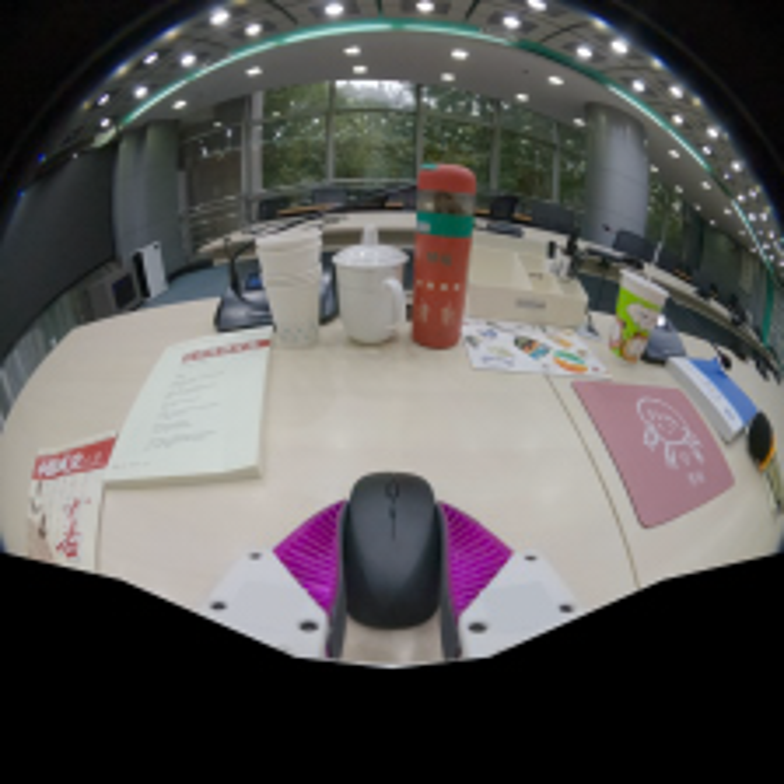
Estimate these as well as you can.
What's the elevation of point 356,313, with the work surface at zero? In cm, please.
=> 5 cm.
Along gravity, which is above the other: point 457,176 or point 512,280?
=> Point 457,176.
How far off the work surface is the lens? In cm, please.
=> 19 cm.
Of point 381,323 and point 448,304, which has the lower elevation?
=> Point 381,323.
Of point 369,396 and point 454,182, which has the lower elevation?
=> Point 369,396.
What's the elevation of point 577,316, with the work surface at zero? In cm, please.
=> 2 cm.
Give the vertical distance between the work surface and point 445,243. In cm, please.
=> 13 cm.
